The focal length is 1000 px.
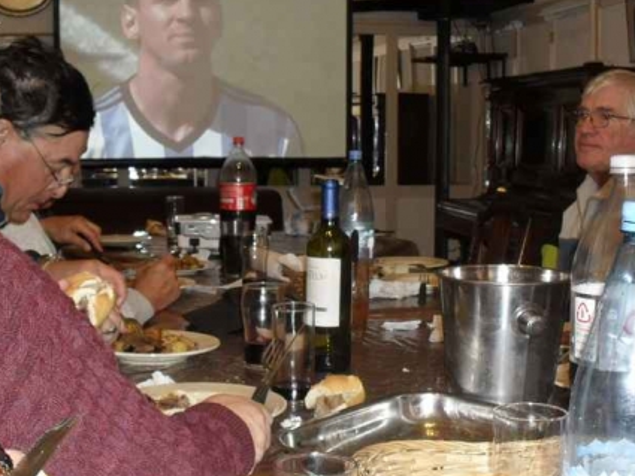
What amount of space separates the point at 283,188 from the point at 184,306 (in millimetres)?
4714

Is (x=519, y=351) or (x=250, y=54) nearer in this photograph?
(x=519, y=351)

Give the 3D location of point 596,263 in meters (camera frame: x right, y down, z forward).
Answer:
(0.41, 0.04, 1.47)

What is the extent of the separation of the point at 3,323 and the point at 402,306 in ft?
5.32

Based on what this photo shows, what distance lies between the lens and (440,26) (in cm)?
689

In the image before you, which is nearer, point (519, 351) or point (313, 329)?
point (519, 351)

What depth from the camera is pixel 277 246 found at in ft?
11.9

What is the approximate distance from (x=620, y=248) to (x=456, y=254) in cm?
673

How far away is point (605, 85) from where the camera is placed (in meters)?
3.37

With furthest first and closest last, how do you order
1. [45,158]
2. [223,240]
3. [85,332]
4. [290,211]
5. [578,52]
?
[578,52] > [290,211] > [223,240] > [45,158] > [85,332]

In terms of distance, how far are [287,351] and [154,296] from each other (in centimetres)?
93

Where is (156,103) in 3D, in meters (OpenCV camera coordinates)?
(-1.18, -0.98, 7.34)

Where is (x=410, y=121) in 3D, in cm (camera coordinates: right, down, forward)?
(74, -93, 808)

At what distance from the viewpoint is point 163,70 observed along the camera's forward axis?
7.33 meters

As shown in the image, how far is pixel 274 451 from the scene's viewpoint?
50.5 inches

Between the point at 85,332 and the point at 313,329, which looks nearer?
the point at 85,332

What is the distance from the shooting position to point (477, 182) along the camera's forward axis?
25.8ft

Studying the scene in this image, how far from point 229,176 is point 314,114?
2.59 metres

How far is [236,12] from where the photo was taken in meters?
7.33

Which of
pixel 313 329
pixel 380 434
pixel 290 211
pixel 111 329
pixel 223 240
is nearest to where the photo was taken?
pixel 380 434

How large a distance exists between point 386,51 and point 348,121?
0.79 m

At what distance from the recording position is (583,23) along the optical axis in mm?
6272

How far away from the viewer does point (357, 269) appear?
220cm
